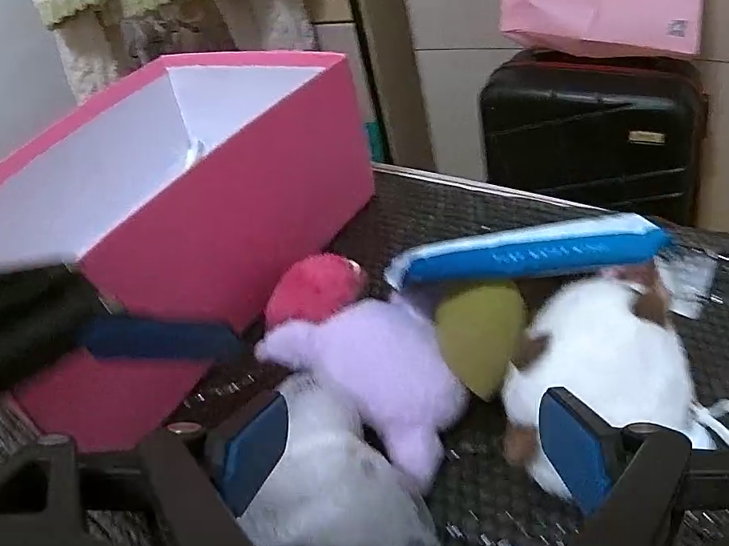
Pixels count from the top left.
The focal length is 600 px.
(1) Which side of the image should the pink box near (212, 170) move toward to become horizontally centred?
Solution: Right.
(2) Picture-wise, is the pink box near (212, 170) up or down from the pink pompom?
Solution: Up.
